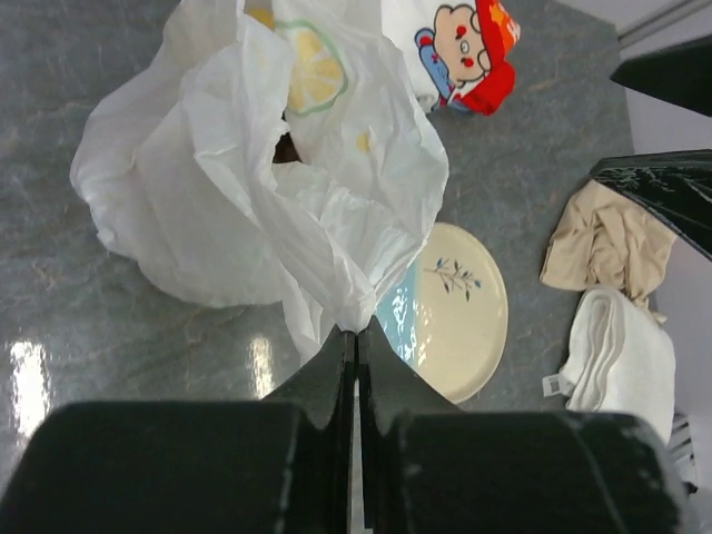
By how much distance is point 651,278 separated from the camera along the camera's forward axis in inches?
27.54

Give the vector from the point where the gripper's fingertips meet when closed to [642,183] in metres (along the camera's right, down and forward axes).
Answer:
(0.138, -0.060, 0.061)

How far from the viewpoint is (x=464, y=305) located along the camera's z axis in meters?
0.527

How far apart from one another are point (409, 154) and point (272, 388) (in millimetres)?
301

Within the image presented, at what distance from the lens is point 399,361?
0.341 ft

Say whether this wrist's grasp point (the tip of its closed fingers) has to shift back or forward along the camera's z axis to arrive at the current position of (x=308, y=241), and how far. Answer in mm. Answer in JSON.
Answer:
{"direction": "back", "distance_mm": 19}

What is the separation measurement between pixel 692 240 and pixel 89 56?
440mm

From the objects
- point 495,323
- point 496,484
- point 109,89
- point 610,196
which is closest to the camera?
point 496,484

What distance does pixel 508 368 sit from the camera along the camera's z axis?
0.570 meters

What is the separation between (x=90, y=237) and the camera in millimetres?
341

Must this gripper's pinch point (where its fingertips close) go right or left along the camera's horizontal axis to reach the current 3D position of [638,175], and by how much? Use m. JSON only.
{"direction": "right", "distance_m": 0.134}

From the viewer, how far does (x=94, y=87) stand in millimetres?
352

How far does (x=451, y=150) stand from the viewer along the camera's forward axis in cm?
55.2

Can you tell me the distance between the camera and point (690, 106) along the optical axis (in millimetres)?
249

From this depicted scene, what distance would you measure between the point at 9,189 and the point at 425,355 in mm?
404

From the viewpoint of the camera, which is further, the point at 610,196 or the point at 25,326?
the point at 610,196

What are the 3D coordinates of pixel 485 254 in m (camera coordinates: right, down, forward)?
(0.156, -0.018, 0.551)

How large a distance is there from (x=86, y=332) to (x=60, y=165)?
0.430 feet

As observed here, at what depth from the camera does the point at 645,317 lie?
67.5cm

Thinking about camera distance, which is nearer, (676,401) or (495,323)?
(495,323)

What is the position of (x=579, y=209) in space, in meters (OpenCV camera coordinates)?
(0.330, -0.090, 0.661)

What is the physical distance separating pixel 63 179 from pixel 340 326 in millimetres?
316

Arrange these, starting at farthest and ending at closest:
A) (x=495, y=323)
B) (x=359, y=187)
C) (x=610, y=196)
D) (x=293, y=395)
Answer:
(x=610, y=196), (x=495, y=323), (x=359, y=187), (x=293, y=395)

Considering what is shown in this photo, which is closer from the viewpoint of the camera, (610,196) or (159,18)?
(159,18)

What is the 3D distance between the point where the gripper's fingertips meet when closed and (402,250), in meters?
0.033

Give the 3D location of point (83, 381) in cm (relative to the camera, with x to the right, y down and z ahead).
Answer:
(-21.2, 8.6, 32.9)

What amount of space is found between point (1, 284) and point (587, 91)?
0.832 m
